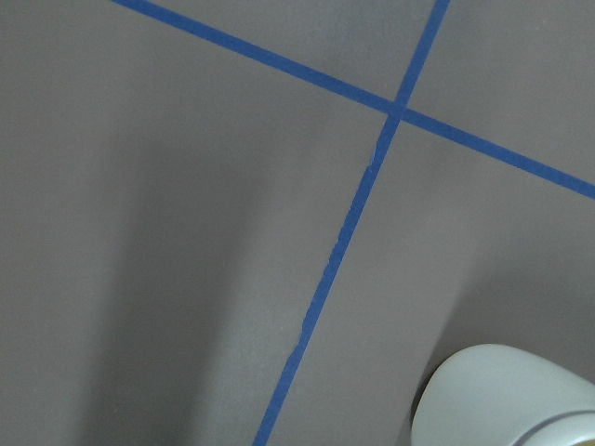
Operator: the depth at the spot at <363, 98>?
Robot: 32.3 centimeters
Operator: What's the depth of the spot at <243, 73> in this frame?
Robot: 32.0 centimeters
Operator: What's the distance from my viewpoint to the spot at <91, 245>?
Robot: 32.7 centimeters
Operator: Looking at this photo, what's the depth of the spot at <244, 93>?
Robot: 32.1 centimeters
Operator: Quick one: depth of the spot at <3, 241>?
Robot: 32.5 centimeters
